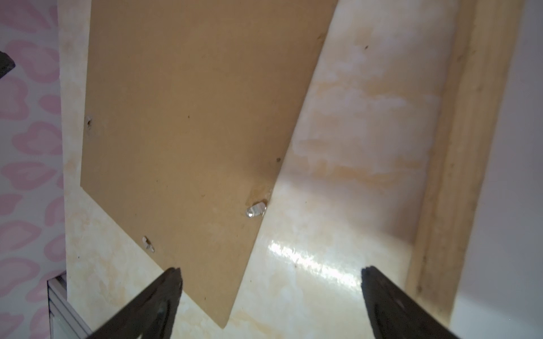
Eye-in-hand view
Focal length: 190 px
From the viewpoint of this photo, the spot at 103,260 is 0.287 meters away.
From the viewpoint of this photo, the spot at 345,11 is 0.116 meters away.
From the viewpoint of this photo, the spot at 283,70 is 0.136 meters away.
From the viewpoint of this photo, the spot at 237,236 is 0.169 meters away.
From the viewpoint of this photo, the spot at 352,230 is 0.125 meters away.
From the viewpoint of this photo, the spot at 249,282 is 0.168 meters away.
